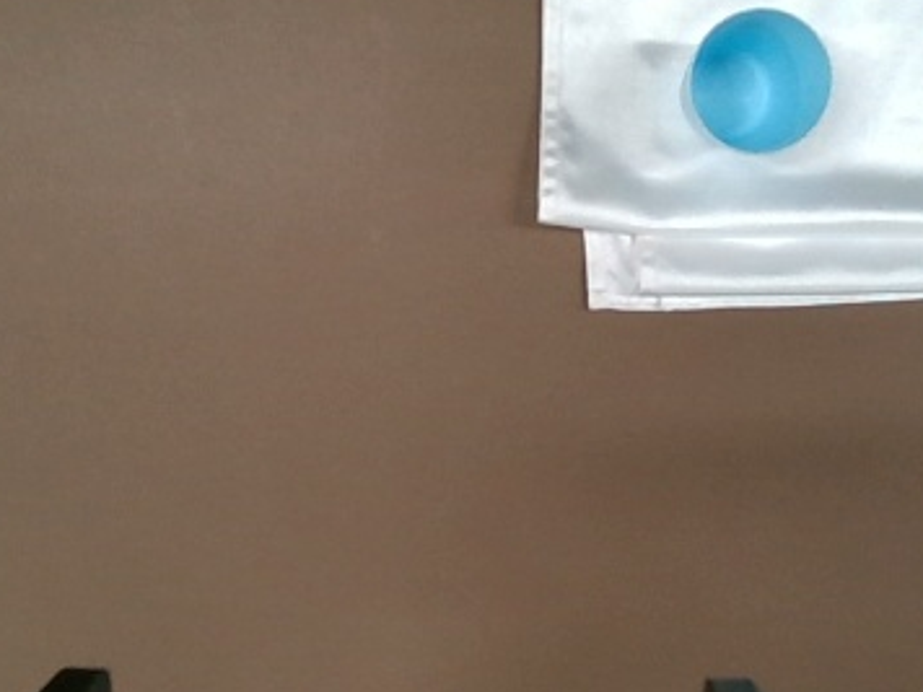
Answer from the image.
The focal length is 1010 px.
The width of the blue cup at (763,84) is 0.078 metres.
